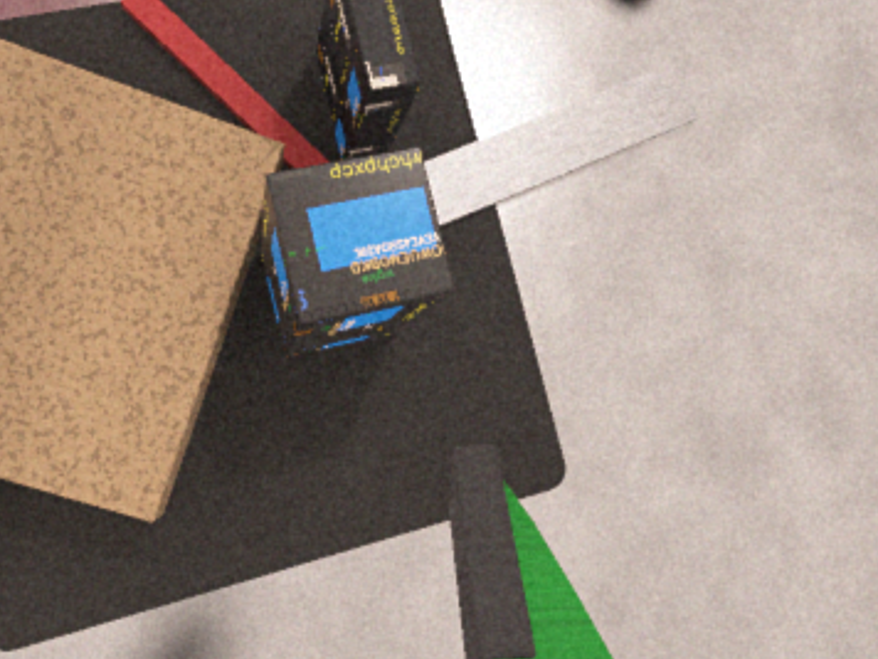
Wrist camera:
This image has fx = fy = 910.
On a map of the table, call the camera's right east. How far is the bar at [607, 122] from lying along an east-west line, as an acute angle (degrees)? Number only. 25
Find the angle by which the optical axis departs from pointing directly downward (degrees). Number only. 13
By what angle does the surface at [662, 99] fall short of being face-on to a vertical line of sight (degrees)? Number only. 0
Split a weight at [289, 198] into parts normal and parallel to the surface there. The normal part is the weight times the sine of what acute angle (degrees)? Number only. 90
